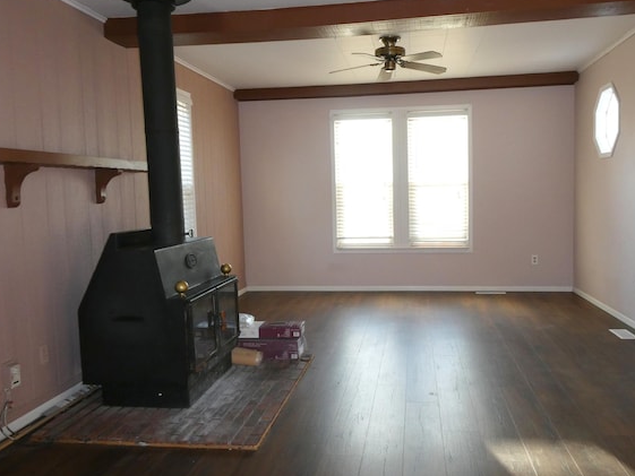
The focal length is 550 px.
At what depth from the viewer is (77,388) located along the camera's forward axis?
363 centimetres

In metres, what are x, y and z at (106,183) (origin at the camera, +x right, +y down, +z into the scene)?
(-1.44, -0.37, 3.81)

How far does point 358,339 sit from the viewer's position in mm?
4721

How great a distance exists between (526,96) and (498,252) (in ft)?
6.23

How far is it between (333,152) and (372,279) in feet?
5.57

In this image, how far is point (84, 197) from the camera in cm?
371

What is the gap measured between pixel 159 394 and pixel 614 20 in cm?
437

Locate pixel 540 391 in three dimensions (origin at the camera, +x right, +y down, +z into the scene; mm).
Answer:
(1381, 953, 3371)

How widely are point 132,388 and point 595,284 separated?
4.72 m

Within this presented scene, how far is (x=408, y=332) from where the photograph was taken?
192 inches

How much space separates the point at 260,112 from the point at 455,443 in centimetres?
525

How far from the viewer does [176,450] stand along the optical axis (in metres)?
2.80

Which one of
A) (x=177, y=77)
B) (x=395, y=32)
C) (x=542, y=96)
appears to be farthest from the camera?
(x=542, y=96)

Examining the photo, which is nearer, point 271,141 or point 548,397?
point 548,397

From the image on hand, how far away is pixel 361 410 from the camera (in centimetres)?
321

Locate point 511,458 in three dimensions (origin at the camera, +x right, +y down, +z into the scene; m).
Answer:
(0.91, 1.04, 2.56)

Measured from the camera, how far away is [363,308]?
597 cm

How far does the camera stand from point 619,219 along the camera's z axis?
5.02 metres

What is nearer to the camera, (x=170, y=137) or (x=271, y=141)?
(x=170, y=137)

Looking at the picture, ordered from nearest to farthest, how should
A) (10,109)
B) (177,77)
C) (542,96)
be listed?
1. (10,109)
2. (177,77)
3. (542,96)

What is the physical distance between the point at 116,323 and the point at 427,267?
440 centimetres

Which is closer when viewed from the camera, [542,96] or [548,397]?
[548,397]

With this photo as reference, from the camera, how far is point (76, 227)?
3.61 meters
